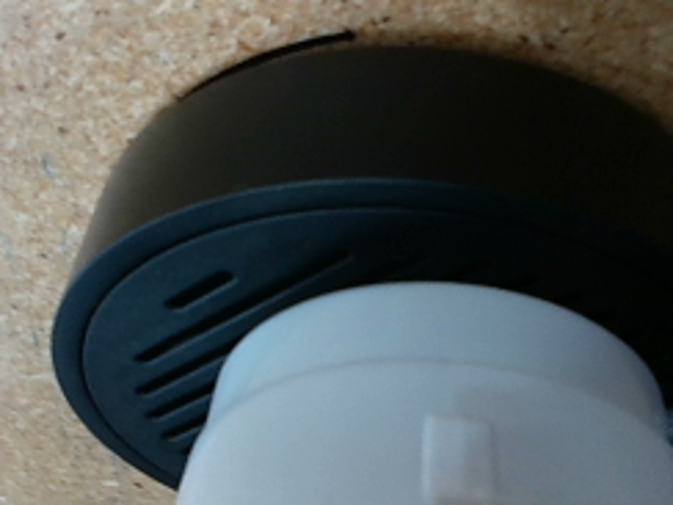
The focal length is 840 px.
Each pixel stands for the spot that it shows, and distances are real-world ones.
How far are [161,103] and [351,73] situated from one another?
36 millimetres

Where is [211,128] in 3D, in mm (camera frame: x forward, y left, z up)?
(120, 18, 18)

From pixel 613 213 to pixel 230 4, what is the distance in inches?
2.39

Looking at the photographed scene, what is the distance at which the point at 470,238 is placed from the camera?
108 mm

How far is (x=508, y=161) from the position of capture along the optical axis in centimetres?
10.6

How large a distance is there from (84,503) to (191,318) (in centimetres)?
16.6

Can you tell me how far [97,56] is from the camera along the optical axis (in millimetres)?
131

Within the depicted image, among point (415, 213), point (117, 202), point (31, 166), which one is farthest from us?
point (31, 166)

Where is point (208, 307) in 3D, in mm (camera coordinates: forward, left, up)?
(126, 19, -8)

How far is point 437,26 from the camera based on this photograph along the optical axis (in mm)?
120

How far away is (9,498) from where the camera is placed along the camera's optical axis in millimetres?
272

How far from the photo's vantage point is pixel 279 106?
11.6 centimetres

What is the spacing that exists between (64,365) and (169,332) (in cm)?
2.1

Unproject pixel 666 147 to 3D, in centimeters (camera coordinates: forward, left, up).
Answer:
(12.0, -4.7, 1.5)

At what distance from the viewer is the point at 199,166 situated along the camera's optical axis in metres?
0.116

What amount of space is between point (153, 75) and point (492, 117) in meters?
0.055

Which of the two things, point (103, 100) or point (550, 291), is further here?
point (103, 100)

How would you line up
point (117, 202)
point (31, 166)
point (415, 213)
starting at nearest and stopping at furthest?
point (415, 213) < point (117, 202) < point (31, 166)

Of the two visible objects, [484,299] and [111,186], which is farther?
[111,186]

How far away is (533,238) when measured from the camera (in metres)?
0.107

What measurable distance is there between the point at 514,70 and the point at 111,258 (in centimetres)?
6.2

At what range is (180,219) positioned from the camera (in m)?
0.113

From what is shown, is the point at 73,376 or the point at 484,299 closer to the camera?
the point at 484,299
